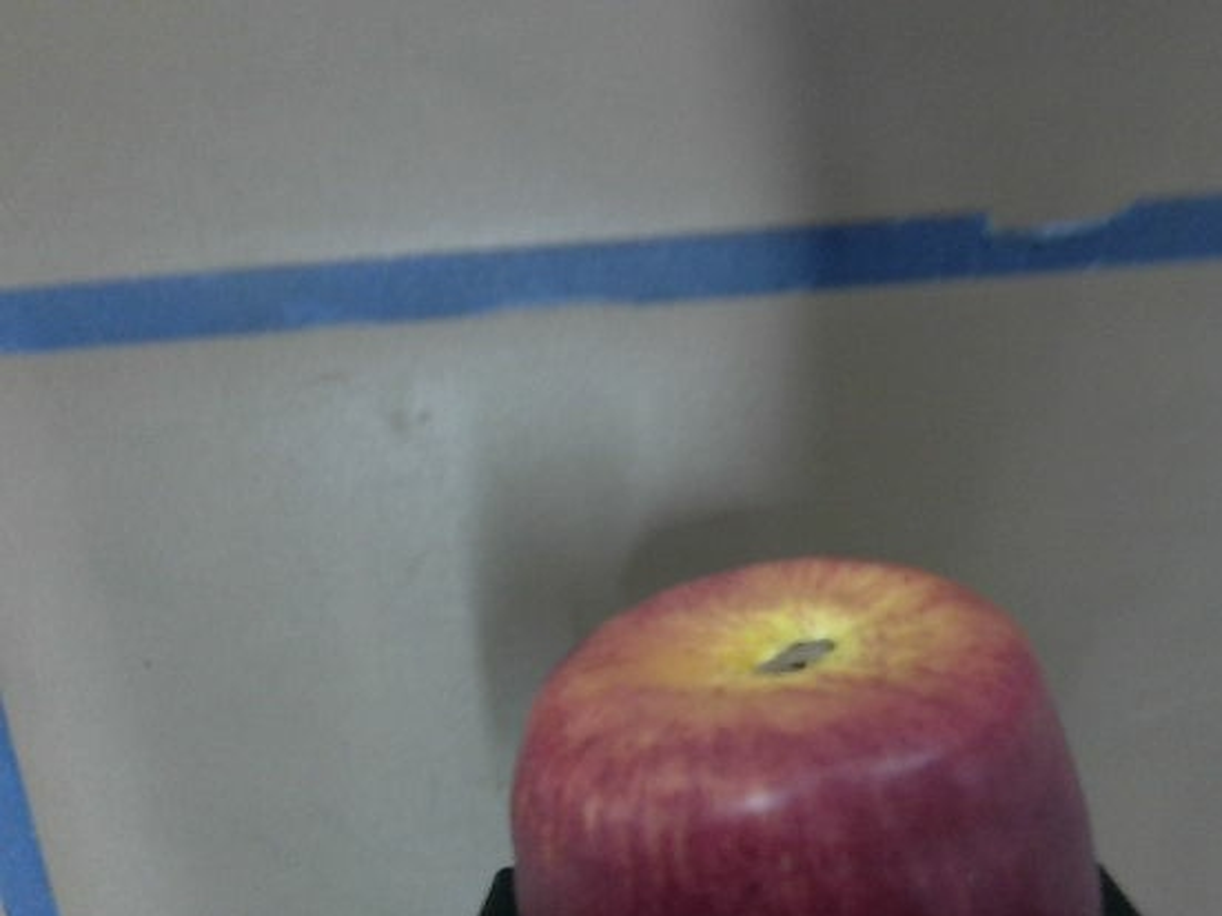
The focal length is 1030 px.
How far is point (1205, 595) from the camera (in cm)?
16.8
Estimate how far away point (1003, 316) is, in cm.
15.6
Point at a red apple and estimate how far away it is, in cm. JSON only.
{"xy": [801, 826], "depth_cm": 11.1}
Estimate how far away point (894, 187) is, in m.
0.15
